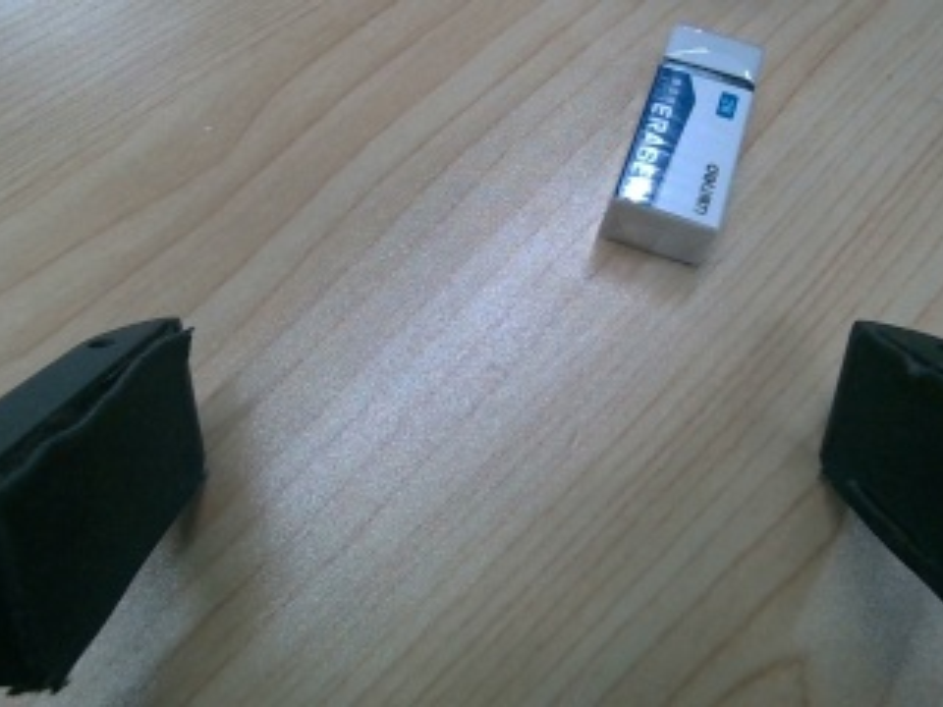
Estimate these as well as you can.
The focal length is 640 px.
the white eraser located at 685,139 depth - 11 centimetres.
